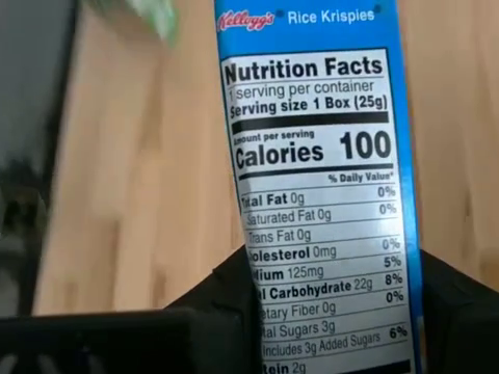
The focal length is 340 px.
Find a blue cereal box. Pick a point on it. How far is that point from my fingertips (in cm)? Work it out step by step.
Where the fingertips would meet: pixel (331, 244), depth ~ 10.9 cm
Blue cereal box: pixel (312, 178), depth ~ 6.8 cm
Ahead = object depth - fingertip depth = 6.8 - 10.9 = -4.1 cm
Right of the fingertips ~ -0.8 cm
Down from the fingertips ~ -2.0 cm
Distance = sqrt(ahead**2 + right**2 + down**2) = sqrt((-4.1)**2 + (-0.8)**2 + (-2.0)**2) = 4.6 cm
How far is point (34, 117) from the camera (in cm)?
41.3
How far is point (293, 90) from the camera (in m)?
0.068
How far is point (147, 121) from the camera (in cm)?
38.3
